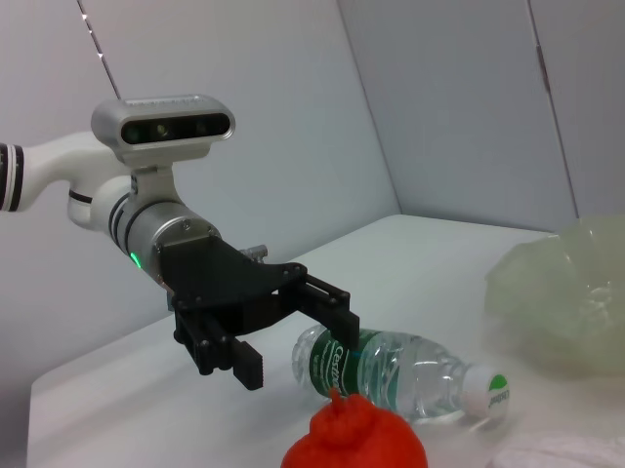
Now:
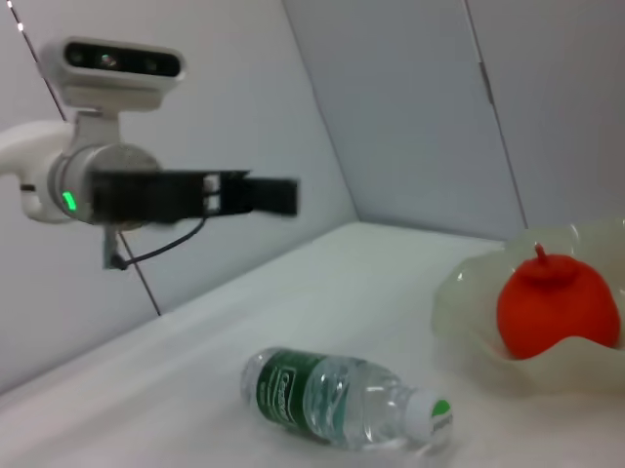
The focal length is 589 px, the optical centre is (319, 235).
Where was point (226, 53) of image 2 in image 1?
[275, 43]
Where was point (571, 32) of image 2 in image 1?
out of view
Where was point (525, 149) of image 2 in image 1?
[581, 137]
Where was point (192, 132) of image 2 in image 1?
[241, 120]
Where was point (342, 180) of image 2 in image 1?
[385, 172]
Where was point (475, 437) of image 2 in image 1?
[530, 415]
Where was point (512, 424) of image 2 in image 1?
[568, 403]
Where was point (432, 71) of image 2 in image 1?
[485, 59]
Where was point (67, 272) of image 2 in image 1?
[118, 253]
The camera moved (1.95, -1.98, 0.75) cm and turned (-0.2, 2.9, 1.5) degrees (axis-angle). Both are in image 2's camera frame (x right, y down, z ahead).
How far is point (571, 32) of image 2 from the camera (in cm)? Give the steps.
In image 1: out of view, so can't triangulate
Estimated depth ≈ 49.2 cm
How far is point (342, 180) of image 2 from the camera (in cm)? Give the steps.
In image 1: (385, 172)
Lens distortion: small
With the camera's turn undone = (385, 172) rotated by (0.2, -2.9, -1.5) degrees = (353, 169)
Disparity in x = 353 - 342 = 11 px
Pixels from centre = 353 - 319 = 34 px
Depth = (focal length · move right - pixels from centre · move ahead) / disparity = (589 · 1.95 - 34 · 0.75) / 11 = (1148.55 - 25.5) / 11 = 1123.05 / 11 = 102.1 cm
